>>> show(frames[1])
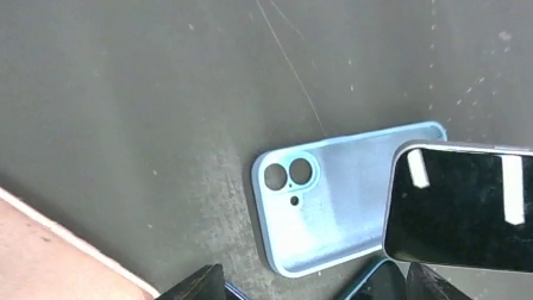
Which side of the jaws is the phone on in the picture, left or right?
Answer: Right
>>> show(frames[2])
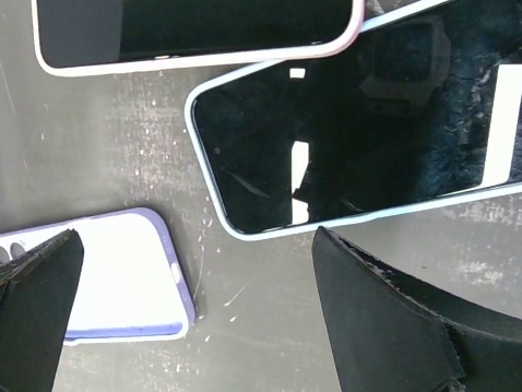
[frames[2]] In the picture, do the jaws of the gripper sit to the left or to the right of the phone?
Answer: Left
